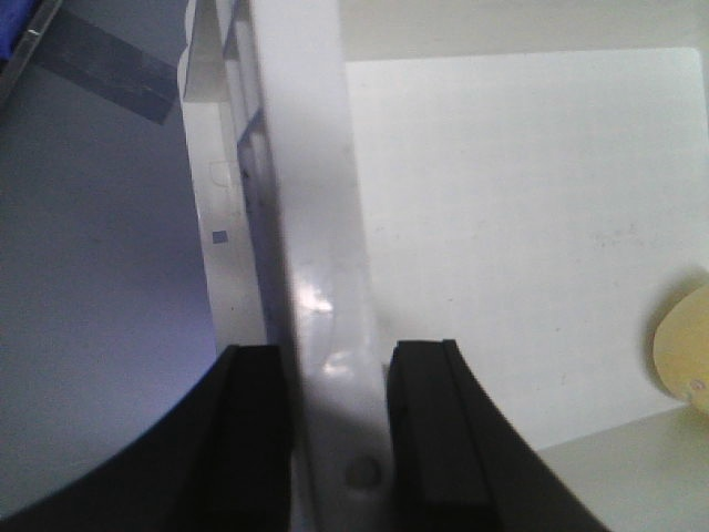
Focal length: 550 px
Between the surface at (684, 292) and the surface at (401, 143), what's closest to the camera?
The surface at (401, 143) is closer.
Find the distance between the surface at (576, 43) and the camera.
Somewhere near 36.3 cm.
Taking depth into account, what's the distance between the surface at (401, 143) and the surface at (412, 210)?
It's about 4.2 cm.
Measure the surface at (633, 428) to the surface at (684, 292), straight line.
approx 10.6 cm
please estimate depth for the surface at (511, 134)
Roughly 35.3 cm from the viewpoint.
Camera-to-surface at (633, 428) range?
It's roughly 37.6 cm from the lens.
